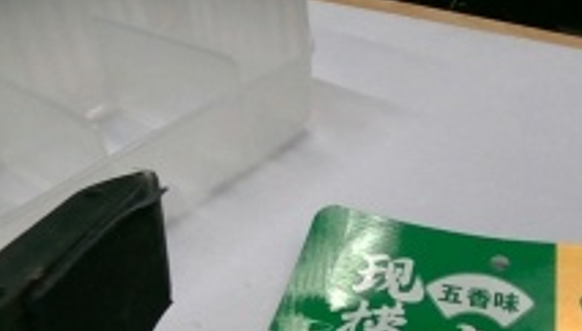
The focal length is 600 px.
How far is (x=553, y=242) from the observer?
0.25 meters

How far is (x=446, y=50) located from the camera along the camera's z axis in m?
0.43

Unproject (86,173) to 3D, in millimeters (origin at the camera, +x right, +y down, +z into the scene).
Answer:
(-78, 3, 242)

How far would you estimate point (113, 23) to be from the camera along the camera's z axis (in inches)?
14.08

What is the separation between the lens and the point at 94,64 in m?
0.38

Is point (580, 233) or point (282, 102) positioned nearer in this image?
point (580, 233)

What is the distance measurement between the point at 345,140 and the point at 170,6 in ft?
0.48

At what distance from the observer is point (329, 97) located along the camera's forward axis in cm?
39.0

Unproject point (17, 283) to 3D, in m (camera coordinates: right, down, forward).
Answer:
(-0.029, 0.013, 0.068)

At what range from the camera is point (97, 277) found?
77mm

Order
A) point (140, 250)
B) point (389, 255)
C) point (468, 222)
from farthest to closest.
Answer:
point (468, 222) > point (389, 255) > point (140, 250)

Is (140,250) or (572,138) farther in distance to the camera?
(572,138)

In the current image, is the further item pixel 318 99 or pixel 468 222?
pixel 318 99

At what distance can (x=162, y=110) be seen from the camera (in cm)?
37.0

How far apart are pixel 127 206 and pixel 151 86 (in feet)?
0.94

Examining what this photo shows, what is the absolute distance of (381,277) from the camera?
0.758 feet

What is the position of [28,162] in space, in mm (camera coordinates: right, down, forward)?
(-133, -1, 327)

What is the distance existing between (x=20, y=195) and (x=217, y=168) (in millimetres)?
107

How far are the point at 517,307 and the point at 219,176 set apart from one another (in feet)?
0.53

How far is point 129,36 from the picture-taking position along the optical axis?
0.35 metres

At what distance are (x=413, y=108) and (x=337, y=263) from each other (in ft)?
0.52

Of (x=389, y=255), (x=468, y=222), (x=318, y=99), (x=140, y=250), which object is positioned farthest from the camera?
(x=318, y=99)

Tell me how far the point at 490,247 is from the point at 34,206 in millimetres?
176
